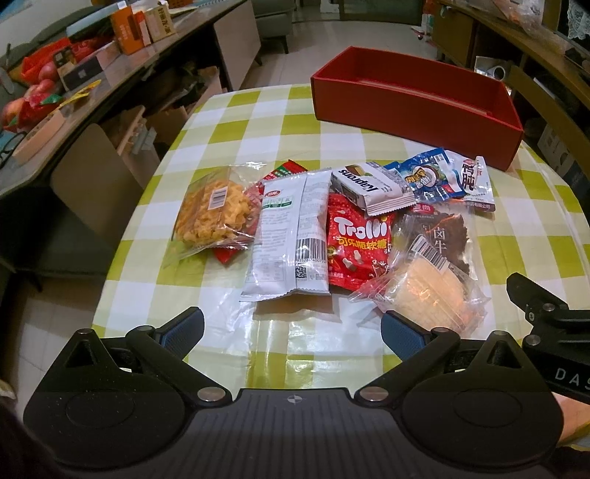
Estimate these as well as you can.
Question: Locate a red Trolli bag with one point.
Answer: (359, 243)

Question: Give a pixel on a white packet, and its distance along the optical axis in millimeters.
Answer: (291, 235), 225 mm

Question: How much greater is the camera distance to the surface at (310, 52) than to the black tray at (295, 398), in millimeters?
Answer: I can't answer that: there isn't a black tray in the photo.

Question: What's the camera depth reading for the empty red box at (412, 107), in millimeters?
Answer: 284 mm

